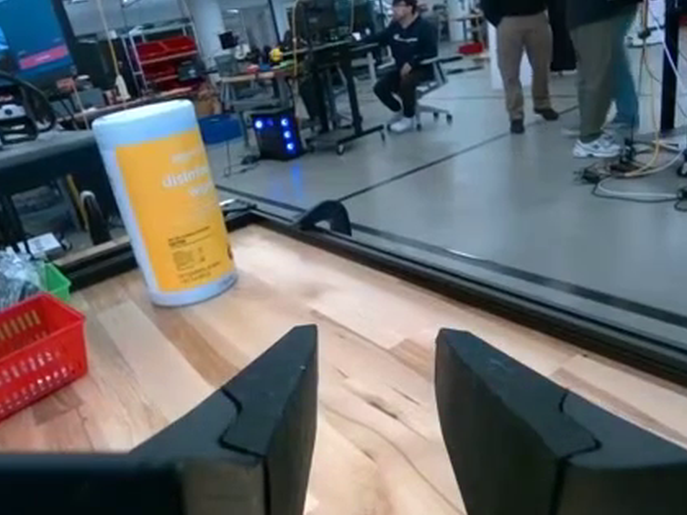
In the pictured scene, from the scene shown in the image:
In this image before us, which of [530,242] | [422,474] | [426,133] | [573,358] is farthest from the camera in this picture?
[426,133]

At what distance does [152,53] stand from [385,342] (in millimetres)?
5173

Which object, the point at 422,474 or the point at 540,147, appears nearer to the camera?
the point at 422,474

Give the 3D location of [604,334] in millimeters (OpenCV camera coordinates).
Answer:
(190, 56, 391)

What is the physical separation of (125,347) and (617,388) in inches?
17.23

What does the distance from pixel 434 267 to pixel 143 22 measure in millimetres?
5327

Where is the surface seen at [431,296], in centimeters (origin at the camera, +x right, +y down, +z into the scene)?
(8.4, 3.8, 51.7)

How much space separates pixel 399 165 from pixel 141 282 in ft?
12.92

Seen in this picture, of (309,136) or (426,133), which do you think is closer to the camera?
(426,133)

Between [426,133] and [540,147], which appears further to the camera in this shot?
[426,133]

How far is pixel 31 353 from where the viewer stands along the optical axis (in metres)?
0.44

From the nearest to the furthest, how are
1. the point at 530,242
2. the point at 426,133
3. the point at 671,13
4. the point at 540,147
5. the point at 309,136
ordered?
the point at 530,242, the point at 671,13, the point at 540,147, the point at 426,133, the point at 309,136

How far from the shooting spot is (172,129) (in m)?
0.53

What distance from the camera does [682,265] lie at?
88.28 inches

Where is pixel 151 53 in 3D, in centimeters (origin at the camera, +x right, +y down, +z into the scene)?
(-179.9, -191.1, 486.6)

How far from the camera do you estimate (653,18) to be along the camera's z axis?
3210 mm

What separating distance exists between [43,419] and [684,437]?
1.542 feet

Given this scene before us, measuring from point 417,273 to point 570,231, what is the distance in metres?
2.45

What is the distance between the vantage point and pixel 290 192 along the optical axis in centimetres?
431.8

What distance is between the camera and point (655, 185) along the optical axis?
10.143ft

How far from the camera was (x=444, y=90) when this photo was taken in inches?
245.04

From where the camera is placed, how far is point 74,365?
47.7 cm

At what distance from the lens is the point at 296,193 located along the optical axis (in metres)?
4.23
